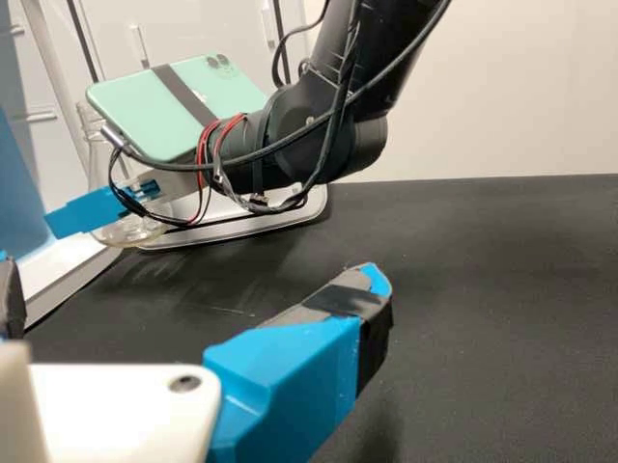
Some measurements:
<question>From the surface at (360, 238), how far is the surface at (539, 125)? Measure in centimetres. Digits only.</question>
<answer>29.2</answer>
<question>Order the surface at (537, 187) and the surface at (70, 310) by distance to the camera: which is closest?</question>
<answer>surface at (70, 310)</answer>
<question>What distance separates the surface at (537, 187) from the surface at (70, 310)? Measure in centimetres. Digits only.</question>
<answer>57.0</answer>
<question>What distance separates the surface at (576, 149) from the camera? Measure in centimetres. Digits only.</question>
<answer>57.6</answer>
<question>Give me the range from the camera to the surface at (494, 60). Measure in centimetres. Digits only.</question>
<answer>54.9</answer>
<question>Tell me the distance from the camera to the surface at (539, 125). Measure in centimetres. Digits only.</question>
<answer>57.3</answer>
